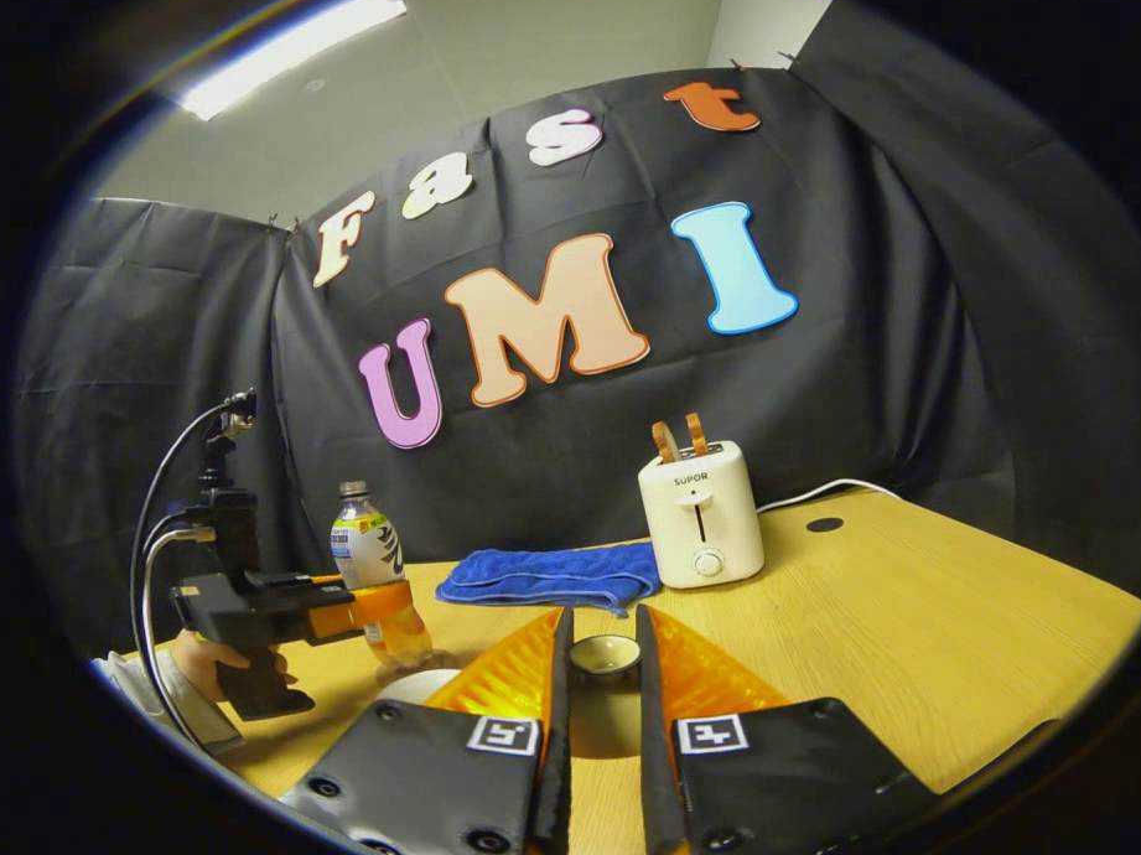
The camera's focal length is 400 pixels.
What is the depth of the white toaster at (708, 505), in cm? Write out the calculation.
Real size: about 12.1 cm
Opposite edges: (647, 519), (753, 496)
Size in pixels = sqrt((753 - 647)^2 + (519 - 496)^2) = 108 px
Distance from the camera = focal length * real size / size in pixels = 400 * 12.1 / 108 = 44.8 cm
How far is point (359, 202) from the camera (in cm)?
98.7
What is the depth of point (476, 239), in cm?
82.4
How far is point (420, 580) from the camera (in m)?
0.66
